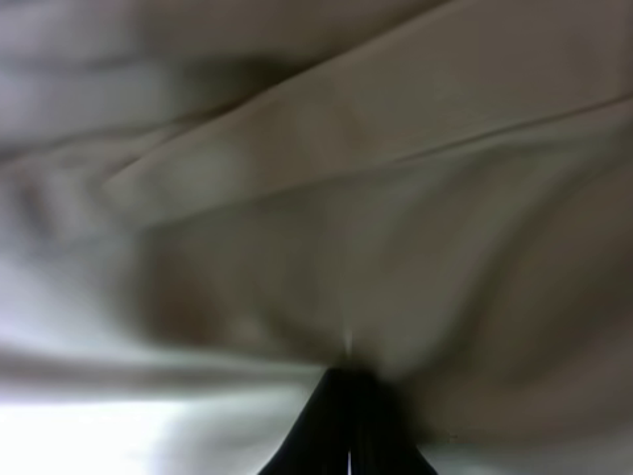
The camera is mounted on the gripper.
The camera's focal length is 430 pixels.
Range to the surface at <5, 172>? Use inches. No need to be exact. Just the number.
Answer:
4
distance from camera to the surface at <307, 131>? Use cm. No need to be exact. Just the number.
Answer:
8
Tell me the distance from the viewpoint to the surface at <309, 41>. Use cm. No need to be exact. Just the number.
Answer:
7
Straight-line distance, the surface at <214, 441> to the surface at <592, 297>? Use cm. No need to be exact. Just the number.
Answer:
10
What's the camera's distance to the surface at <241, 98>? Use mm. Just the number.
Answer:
81
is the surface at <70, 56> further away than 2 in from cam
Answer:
Yep.
